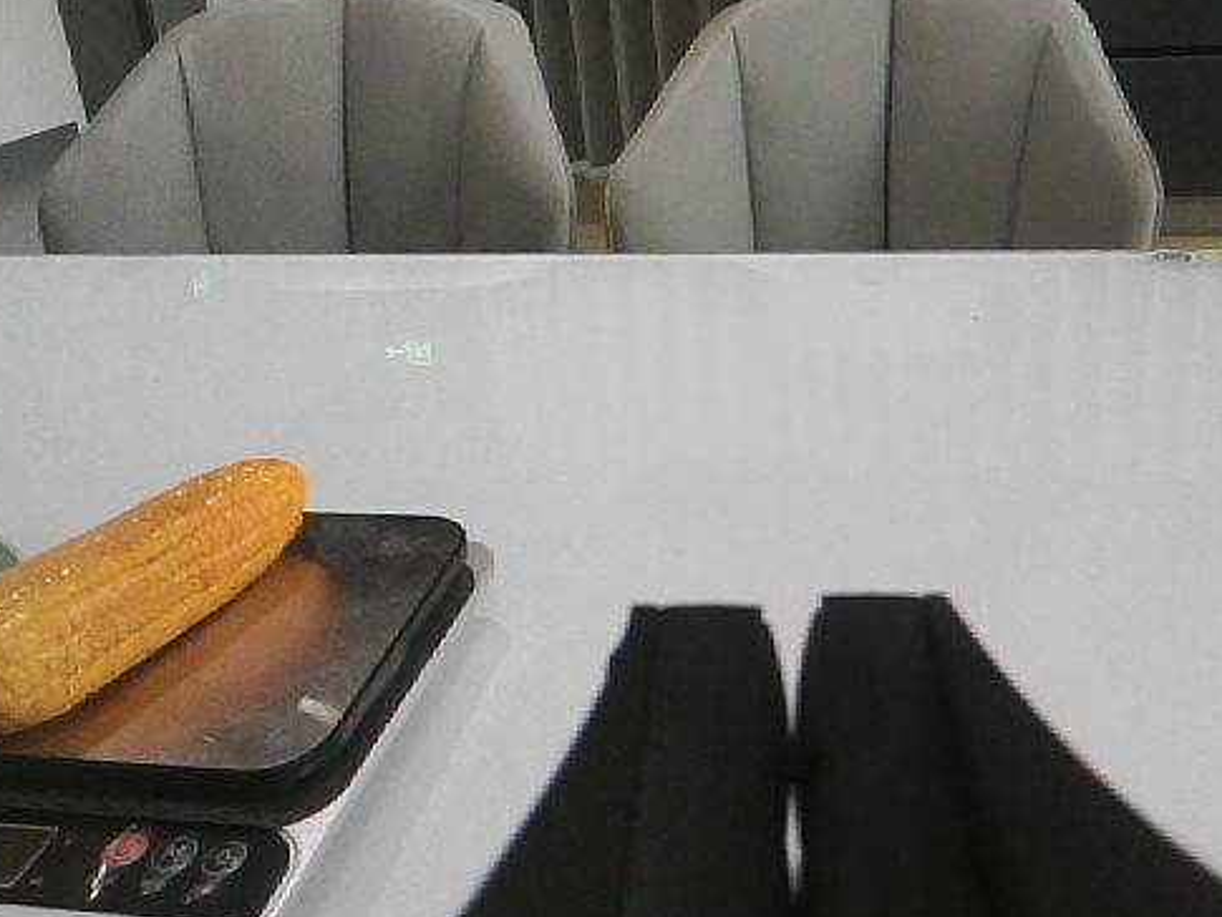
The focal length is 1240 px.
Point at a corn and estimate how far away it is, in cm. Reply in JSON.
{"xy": [81, 610], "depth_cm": 36.9}
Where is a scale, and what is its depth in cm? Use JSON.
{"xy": [144, 830], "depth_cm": 34.7}
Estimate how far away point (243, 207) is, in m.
1.213
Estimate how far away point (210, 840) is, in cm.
34.3
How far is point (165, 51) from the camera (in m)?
1.188
